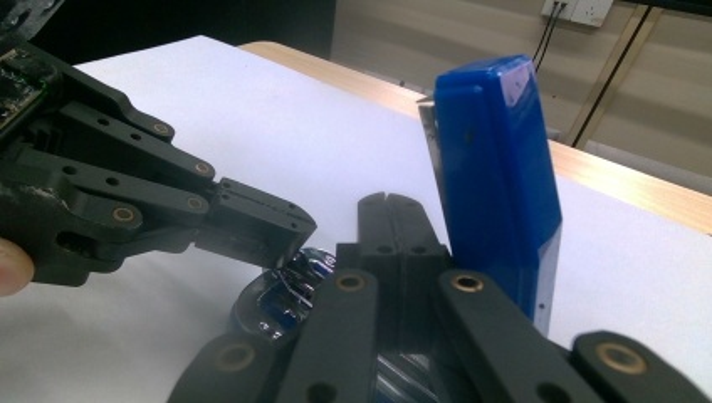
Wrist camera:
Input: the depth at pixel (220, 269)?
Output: about 18.2 centimeters
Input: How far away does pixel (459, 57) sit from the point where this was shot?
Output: about 129.0 centimeters
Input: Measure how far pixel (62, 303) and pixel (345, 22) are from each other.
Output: about 150.1 centimeters
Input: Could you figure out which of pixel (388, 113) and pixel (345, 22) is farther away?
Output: pixel (345, 22)
